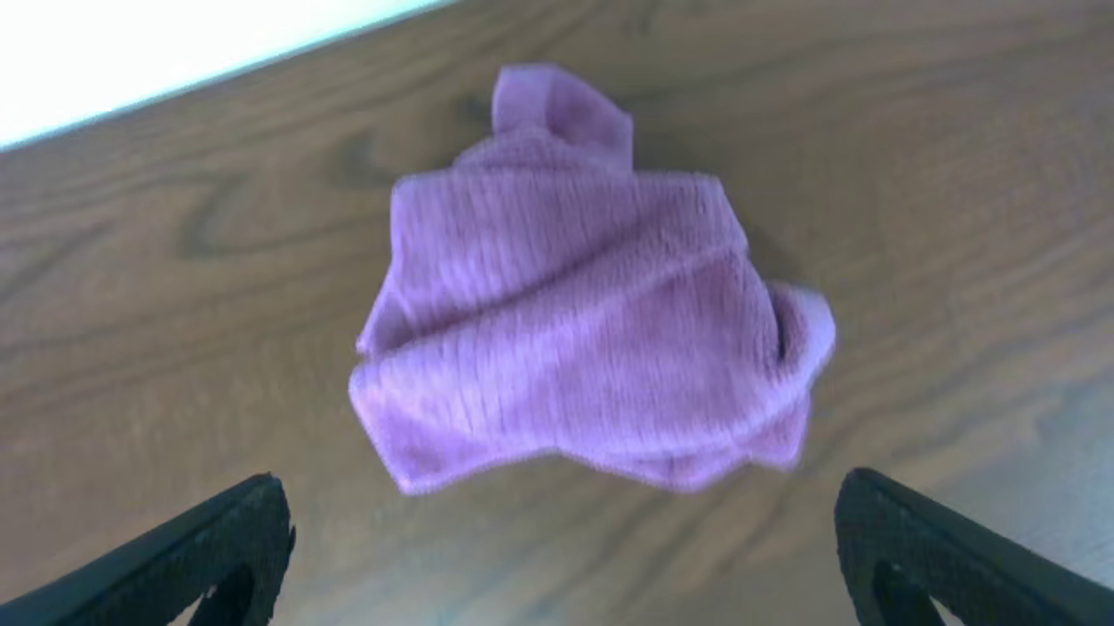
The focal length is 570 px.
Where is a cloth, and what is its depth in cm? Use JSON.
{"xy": [582, 336], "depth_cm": 24.9}
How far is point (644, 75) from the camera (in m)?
0.323
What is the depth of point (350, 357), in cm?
29.2
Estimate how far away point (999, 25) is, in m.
0.326
